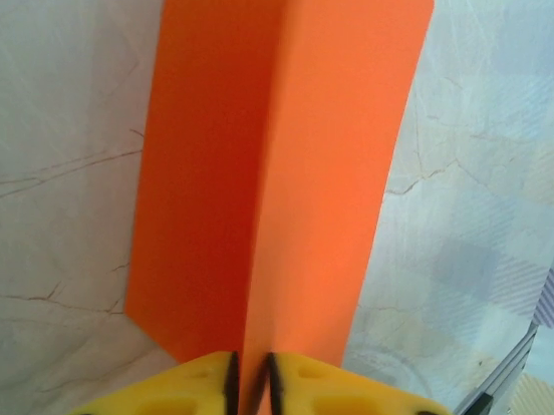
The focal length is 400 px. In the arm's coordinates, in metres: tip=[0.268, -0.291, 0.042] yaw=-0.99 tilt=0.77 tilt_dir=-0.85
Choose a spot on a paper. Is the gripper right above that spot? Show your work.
Paper: pixel (276, 161)
Going straight down, the gripper lands at: (253, 371)
Error right in the image ≈ 0.010 m
Error up in the image ≈ 0.048 m
Image right, in the arm's axes = (cos(yaw), sin(yaw)) = (cos(-0.99), sin(-0.99)) = (0.549, -0.836)
Image up, in the arm's axes = (-sin(yaw), cos(yaw)) = (0.836, 0.549)
Move = error right * image right + error up * image up = 0.010 * (0.549, -0.836) + 0.048 * (0.836, 0.549) = (0.046, 0.018) m
New position = tip + move = (0.268, -0.291) + (0.046, 0.018) = (0.314, -0.273) m
Distance to move = sqrt(0.046^2 + 0.018^2) = 0.049 m
Lined up (within 0.02 m)? 0.049 >= 0.02, so no
